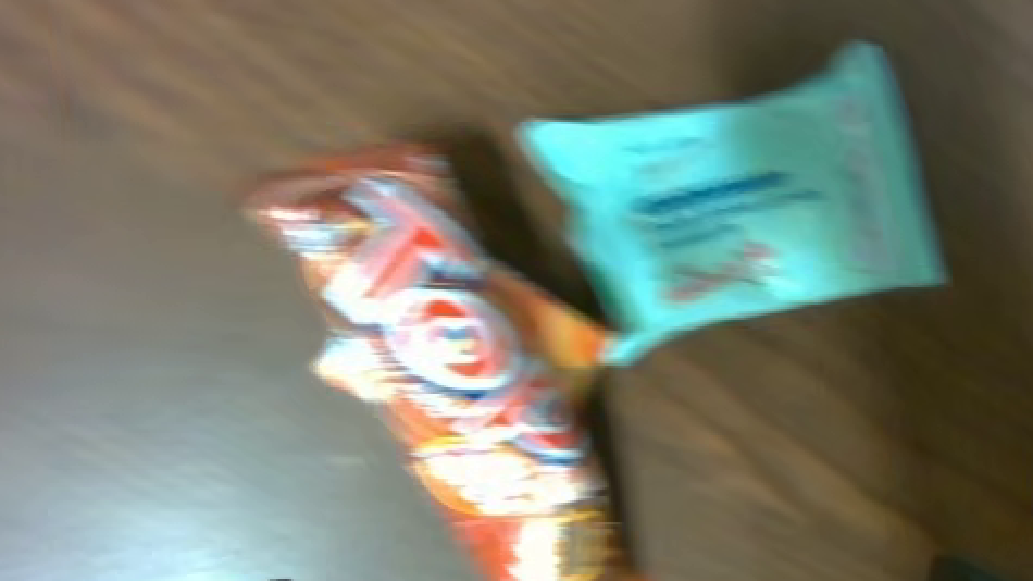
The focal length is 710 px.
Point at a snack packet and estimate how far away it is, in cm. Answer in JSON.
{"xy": [457, 349], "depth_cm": 19.1}
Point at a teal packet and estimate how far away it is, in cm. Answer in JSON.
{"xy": [747, 201], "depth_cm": 22.5}
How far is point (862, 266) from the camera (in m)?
0.240
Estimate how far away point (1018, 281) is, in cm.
28.4
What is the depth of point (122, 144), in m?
0.215
